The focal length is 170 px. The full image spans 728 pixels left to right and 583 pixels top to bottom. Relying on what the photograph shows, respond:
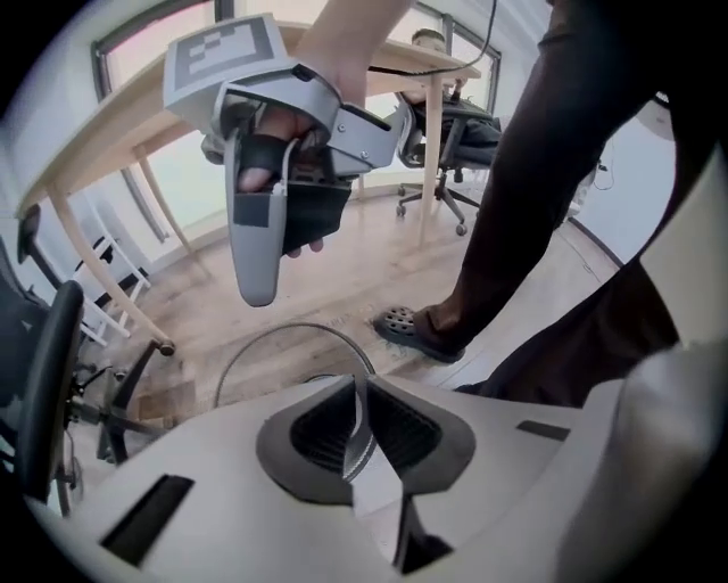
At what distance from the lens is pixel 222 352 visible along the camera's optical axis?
475mm

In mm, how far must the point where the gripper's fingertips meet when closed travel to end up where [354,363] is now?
384

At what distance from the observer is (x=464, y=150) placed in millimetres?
620

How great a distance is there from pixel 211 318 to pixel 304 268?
0.446 meters

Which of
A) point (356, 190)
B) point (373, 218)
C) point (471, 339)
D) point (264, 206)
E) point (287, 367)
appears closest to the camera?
point (264, 206)

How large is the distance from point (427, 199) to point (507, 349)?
0.611 metres

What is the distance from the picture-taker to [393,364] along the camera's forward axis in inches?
17.99

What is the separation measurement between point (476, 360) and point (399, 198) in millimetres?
1164

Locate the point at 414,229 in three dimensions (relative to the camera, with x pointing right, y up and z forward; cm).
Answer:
(29.3, 34.4, 88.7)

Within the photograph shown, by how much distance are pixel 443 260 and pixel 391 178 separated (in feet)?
3.198

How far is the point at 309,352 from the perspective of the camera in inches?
19.14

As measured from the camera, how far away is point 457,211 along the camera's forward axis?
834 millimetres

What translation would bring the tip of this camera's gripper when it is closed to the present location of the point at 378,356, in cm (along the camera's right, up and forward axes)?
(4.1, -13.4, 36.4)

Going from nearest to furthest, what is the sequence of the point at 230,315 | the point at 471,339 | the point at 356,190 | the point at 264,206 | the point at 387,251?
the point at 264,206, the point at 471,339, the point at 230,315, the point at 387,251, the point at 356,190

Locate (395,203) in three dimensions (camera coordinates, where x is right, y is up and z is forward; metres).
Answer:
(0.239, 0.623, 1.110)

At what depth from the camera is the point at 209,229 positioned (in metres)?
0.880

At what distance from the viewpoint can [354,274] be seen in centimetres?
67.7

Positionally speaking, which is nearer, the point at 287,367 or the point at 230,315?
the point at 287,367

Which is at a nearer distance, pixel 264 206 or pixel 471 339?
pixel 264 206

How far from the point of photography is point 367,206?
3.531 ft

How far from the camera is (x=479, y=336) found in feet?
1.618

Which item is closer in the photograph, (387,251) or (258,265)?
(258,265)

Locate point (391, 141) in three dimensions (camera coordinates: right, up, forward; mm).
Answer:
(22, 106, 97)

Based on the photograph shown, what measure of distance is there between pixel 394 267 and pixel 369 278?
0.123 m

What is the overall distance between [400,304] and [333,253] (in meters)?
0.391

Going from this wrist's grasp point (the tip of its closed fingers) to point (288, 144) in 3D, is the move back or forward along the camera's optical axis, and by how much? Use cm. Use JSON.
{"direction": "back", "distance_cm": 4.0}

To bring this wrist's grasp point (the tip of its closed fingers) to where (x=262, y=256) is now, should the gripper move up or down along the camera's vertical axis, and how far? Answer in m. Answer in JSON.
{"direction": "up", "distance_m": 0.072}
